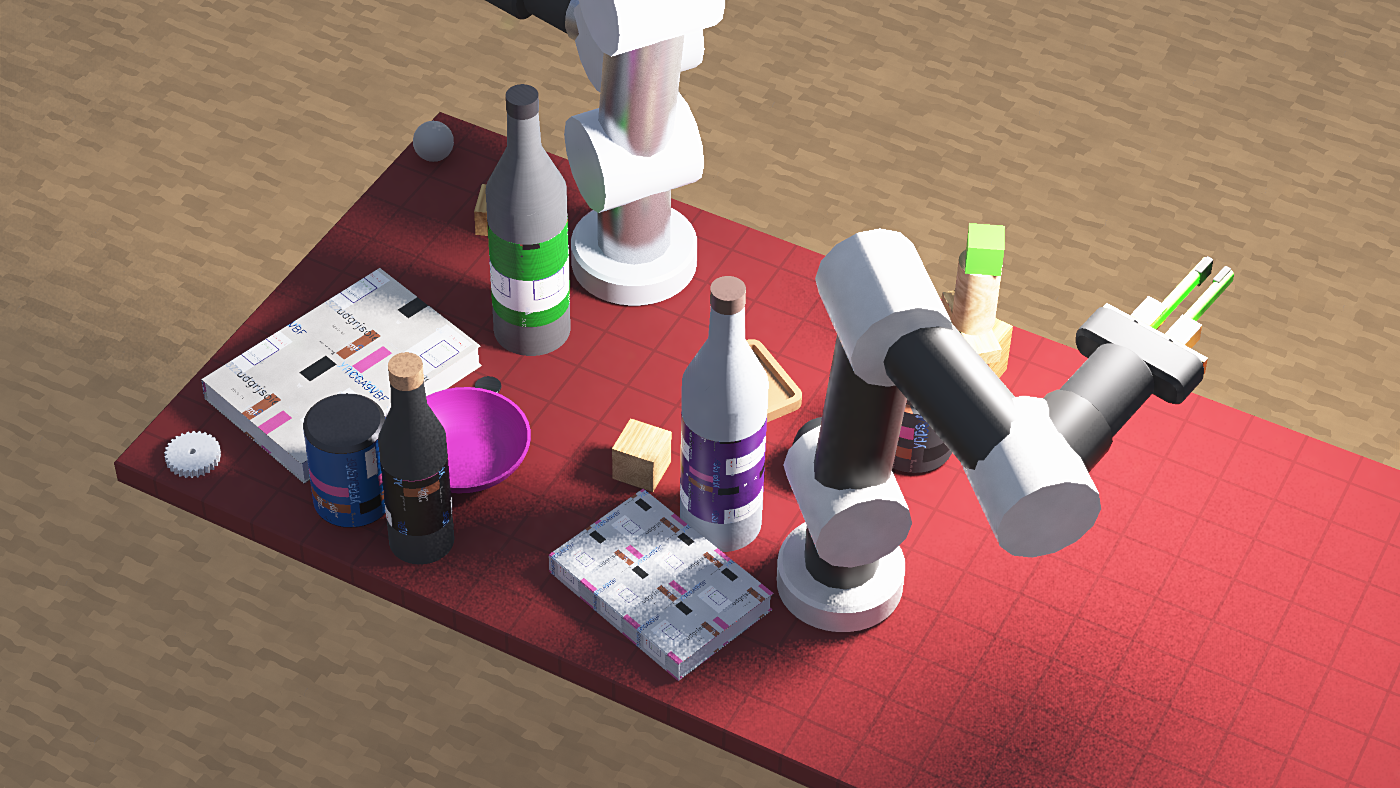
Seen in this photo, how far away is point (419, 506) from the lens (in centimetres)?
236.0

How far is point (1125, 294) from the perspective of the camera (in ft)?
12.855

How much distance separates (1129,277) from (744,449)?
172.8 cm

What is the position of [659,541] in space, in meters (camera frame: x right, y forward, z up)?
(-0.037, 2.410, -0.134)

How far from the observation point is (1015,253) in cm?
397.5

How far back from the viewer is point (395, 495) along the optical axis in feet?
7.729

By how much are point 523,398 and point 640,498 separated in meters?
0.189

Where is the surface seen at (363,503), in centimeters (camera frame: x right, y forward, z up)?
(-30.7, 242.2, -10.0)

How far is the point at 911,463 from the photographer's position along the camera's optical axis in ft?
8.160

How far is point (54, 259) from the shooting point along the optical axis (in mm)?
3934

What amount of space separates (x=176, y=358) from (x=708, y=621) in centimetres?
165.6

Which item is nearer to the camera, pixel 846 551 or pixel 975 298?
pixel 846 551

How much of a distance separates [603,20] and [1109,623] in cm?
70.7

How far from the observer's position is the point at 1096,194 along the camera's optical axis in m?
4.068

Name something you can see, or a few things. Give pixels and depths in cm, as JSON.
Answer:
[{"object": "bottle", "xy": [415, 468], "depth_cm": 232.3}, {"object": "cylinder", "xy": [974, 300], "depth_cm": 248.9}]

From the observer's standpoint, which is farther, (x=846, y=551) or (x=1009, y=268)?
(x=1009, y=268)

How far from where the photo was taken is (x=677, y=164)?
2.554 metres

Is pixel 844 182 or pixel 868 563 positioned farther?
pixel 844 182
